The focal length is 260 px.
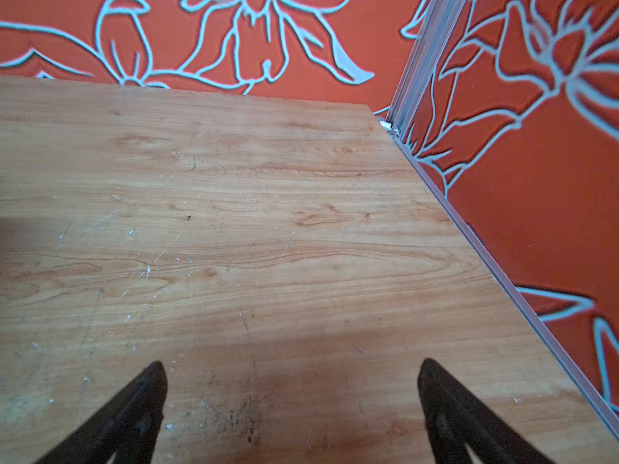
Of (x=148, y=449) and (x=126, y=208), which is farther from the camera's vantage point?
(x=126, y=208)

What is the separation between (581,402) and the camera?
0.652 feet

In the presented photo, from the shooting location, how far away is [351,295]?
0.715 ft

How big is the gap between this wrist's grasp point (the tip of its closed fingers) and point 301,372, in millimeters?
86

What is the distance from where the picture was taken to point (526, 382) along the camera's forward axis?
0.658 feet

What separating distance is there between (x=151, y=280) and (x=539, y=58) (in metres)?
0.44

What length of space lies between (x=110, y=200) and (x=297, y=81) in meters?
0.34

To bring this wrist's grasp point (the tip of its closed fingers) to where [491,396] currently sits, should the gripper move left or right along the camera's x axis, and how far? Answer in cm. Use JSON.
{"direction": "right", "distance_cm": 13.0}

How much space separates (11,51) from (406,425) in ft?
1.99

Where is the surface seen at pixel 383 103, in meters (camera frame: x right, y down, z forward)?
(0.138, -0.228, 0.495)

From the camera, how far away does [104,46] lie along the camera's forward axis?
1.132ft

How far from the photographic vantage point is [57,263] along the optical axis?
18.5 centimetres

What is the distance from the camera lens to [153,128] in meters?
0.32

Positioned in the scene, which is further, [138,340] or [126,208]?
[126,208]

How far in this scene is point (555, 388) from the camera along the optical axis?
0.20 m

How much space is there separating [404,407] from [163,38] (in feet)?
1.61

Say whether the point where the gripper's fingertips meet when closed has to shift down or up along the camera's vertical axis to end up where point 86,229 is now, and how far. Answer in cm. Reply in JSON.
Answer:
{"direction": "up", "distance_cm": 5.0}

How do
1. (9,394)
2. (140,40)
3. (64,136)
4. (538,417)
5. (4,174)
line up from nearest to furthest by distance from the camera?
(9,394)
(538,417)
(4,174)
(64,136)
(140,40)

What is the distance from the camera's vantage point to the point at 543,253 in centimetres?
30.0

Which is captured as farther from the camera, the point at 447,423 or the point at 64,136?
the point at 64,136

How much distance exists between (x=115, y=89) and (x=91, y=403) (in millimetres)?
405

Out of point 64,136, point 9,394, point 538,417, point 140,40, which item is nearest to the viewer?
point 9,394

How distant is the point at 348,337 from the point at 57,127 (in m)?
0.39

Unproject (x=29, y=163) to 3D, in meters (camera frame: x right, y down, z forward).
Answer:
(-0.286, -0.066, 0.244)

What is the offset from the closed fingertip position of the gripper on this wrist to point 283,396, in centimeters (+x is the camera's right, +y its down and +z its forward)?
(-0.9, 4.7, 6.7)

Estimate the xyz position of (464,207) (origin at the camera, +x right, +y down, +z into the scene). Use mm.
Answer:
(224, -35, 394)

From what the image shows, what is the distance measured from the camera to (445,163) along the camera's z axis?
424mm
